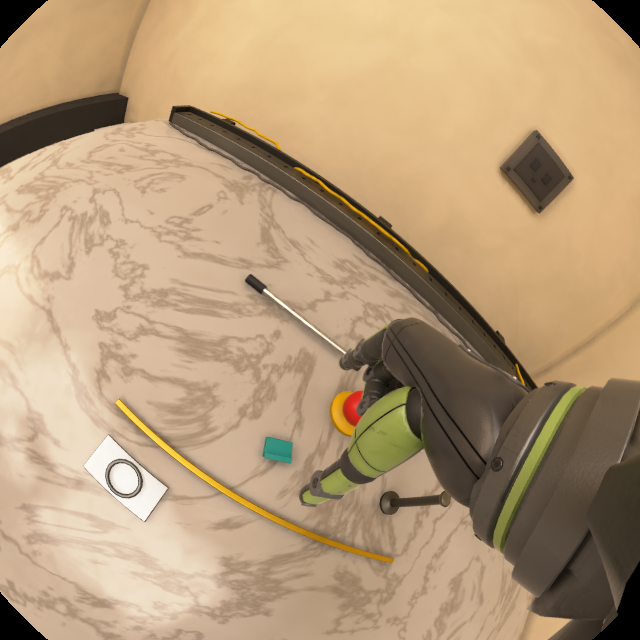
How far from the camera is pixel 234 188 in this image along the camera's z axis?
0.616 metres

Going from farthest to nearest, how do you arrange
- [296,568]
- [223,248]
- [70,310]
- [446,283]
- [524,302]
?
[524,302]
[446,283]
[223,248]
[70,310]
[296,568]

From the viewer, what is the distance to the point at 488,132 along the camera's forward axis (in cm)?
61.1

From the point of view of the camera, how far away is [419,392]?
0.298 feet

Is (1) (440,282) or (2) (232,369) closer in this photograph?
(2) (232,369)

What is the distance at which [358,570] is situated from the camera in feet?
0.810

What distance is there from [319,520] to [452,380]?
1.103 ft

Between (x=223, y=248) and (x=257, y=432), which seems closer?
(x=257, y=432)

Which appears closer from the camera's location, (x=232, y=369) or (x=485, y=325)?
(x=232, y=369)

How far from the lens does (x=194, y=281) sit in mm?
400

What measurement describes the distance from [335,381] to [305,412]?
86 millimetres

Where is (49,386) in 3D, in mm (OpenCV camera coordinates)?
(-355, 87, 186)

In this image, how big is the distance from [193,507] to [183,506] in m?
0.013

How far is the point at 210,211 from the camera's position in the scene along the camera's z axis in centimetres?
51.7

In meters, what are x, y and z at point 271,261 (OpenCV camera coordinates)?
(-0.103, -0.125, 0.523)

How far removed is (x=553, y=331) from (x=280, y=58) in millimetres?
1856

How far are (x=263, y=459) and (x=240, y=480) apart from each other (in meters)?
0.045

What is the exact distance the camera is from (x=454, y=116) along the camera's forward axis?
0.633 m

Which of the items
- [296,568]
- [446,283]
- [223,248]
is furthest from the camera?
[446,283]

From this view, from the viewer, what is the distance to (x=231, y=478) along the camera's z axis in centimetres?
26.6

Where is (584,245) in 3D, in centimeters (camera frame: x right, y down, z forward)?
(115.2, -32.4, 63.2)

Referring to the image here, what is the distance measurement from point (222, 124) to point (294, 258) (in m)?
0.726

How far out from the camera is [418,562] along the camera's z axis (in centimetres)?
28.4
